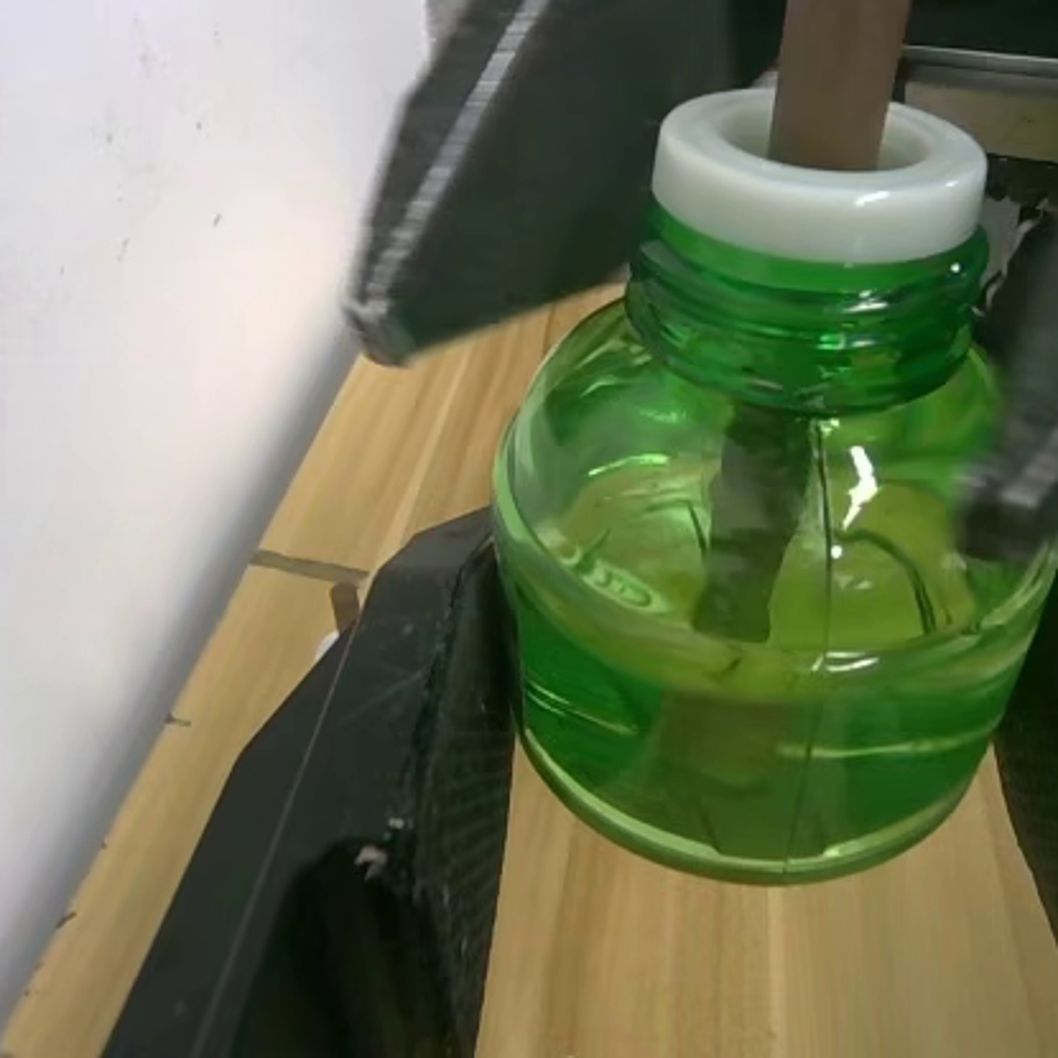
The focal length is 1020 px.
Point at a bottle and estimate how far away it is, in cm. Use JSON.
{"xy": [771, 664], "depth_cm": 6.5}
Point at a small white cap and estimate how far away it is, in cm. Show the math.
Position in the image: (906, 210)
Edge pixels: (655, 160), (982, 197)
Size in pixels = sqrt((982 - 655)^2 + (197 - 160)^2) = 329 px
Actual size: about 2.0 cm
Distance from the camera = focal length * actual size / size in pixels = 1020 * 2.0 / 329 = 6.2 cm
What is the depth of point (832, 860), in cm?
7.5
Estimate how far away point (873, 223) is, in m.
0.059
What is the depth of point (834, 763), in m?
0.070
